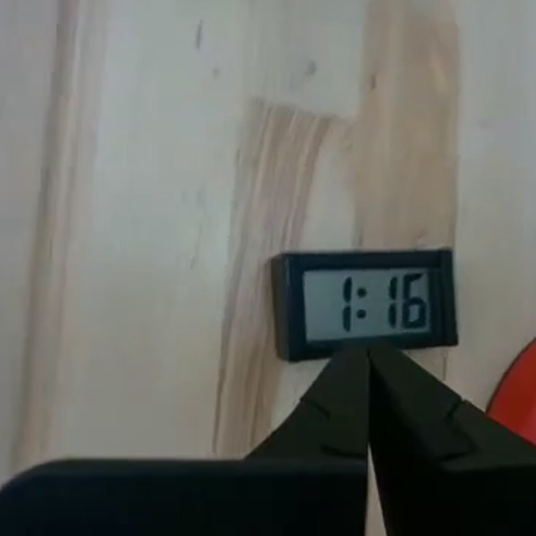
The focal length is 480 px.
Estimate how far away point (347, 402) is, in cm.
7.3
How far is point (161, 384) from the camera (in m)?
0.14
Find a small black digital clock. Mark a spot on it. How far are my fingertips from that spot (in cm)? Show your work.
Where the fingertips would meet: at (367, 356), depth ≈ 11.0 cm
Small black digital clock: at (367, 302), depth ≈ 15.4 cm
Forward = object depth - fingertip depth = 15.4 - 11.0 = 4.4 cm
Right of the fingertips ≈ 0.4 cm
Down from the fingertips ≈ -0.9 cm
Straight-line distance = √(forward² + right² + down²) = √(4.4² + 0.4² + (-0.9)²) = 4.5 cm
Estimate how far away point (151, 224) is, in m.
0.15
